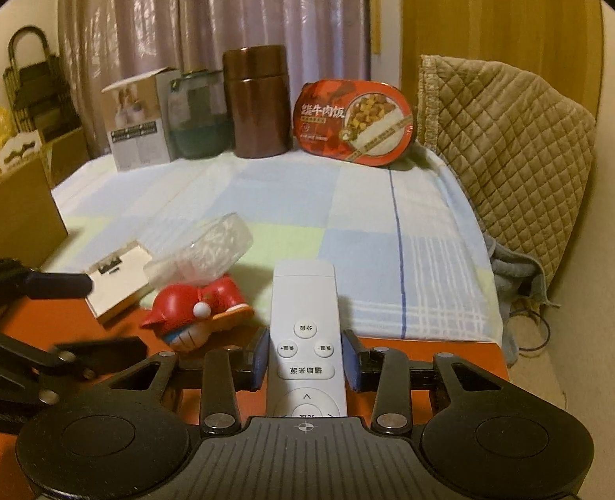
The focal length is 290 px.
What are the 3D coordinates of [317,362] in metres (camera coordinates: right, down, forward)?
(0.005, 0.051, 0.126)

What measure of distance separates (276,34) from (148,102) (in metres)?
0.95

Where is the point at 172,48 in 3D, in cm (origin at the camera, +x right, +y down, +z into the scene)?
(-68.3, -104.4, 113.1)

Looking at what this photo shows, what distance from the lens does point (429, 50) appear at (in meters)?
0.41

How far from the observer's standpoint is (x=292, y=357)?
12.8cm

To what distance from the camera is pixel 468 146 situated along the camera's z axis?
444mm

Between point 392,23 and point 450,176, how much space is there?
39.5 centimetres

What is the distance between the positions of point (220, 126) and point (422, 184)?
35.7cm

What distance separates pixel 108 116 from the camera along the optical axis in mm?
433

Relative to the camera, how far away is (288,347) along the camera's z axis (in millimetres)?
132

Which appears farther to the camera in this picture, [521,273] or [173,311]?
[521,273]

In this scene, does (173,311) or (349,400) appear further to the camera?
(173,311)

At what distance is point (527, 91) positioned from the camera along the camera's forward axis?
0.37 meters

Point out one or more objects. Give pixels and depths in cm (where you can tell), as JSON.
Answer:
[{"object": "toy", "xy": [192, 310], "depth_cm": 16.8}, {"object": "cardboard box", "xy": [19, 213]}, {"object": "white remote control", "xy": [303, 308], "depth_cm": 14.8}]

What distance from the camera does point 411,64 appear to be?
436 mm

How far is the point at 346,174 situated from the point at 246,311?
0.29 metres

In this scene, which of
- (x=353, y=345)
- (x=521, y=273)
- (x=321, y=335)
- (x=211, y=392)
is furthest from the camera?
(x=521, y=273)

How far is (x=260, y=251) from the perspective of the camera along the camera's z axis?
274 mm
